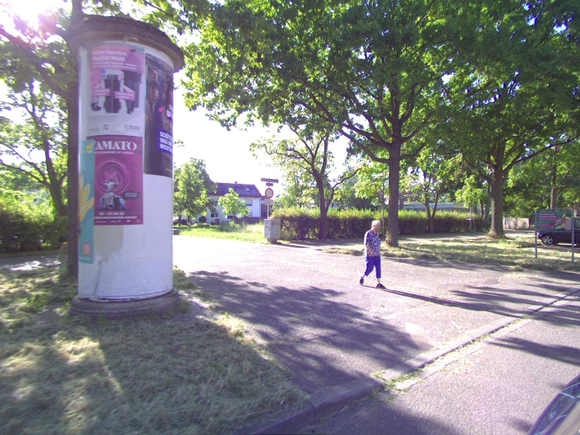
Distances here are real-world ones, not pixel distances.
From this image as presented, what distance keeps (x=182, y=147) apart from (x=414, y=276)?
1018 cm

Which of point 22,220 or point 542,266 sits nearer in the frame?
point 542,266

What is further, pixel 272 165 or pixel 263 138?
pixel 272 165

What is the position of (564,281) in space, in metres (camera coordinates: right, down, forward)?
(6.83, 1.53, 9.15)

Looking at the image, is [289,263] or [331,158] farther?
[331,158]

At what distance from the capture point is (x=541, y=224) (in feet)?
40.4

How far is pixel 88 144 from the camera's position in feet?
16.3

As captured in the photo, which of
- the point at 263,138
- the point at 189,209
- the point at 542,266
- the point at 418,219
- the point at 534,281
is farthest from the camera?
the point at 189,209

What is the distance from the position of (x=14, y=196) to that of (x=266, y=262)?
9581mm

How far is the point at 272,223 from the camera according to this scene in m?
19.4

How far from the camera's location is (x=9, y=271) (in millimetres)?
8262

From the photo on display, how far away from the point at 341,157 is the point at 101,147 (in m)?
18.8

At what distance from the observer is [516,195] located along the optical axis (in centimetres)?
4747

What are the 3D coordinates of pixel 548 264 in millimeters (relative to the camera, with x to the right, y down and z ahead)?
(7821, 1379, 11097)

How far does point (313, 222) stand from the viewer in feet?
73.8

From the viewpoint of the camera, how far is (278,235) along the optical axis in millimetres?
19604

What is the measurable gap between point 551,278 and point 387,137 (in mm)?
8335

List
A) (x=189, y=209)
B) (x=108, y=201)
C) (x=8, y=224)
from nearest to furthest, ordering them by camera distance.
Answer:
1. (x=108, y=201)
2. (x=8, y=224)
3. (x=189, y=209)

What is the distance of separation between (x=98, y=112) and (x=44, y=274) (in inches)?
175

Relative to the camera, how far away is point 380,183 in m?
25.9

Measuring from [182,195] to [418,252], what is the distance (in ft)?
108

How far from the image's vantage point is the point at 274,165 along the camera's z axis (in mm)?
22826

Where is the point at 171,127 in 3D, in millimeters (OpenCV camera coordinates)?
(-1847, -1351, 5548)
